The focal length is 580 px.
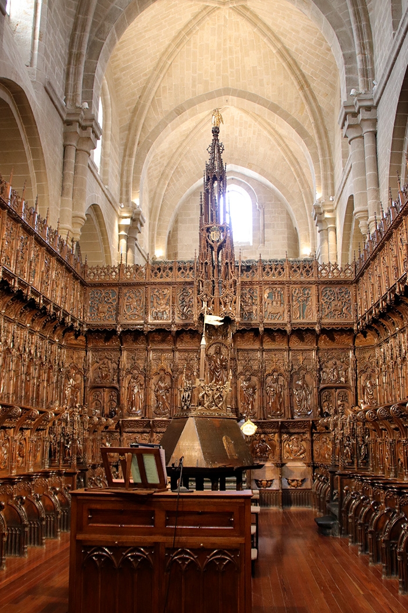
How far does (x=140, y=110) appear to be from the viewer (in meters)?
23.9

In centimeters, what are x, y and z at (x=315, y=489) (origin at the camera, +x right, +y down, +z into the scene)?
(282, 463, 1466)

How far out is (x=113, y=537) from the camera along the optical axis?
443cm

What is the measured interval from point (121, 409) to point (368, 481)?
903 cm

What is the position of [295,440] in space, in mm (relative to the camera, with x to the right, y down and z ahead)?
(2485, 3642, 15778)

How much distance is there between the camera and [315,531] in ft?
35.3

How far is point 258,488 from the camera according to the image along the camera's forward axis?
49.3 ft

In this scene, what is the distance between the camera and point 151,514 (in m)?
4.49

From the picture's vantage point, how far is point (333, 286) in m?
16.3

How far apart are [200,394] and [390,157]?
10801 mm

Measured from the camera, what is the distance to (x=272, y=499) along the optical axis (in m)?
14.9

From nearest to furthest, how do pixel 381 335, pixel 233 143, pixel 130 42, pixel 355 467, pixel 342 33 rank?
pixel 355 467, pixel 381 335, pixel 342 33, pixel 130 42, pixel 233 143

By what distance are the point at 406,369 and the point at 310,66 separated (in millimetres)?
15144

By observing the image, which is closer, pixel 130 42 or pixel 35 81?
pixel 35 81

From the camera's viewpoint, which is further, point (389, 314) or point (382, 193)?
point (382, 193)

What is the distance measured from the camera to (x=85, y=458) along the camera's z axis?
1307cm

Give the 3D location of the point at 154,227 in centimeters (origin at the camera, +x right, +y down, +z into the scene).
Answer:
(-254, -399, 2954)

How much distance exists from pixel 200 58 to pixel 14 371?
57.8ft

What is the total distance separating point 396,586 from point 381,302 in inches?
285

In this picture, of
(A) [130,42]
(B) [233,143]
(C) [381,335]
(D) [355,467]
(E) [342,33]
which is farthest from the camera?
(B) [233,143]

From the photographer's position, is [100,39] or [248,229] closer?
[100,39]

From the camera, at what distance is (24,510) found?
27.8 ft

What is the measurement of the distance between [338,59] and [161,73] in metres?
8.52
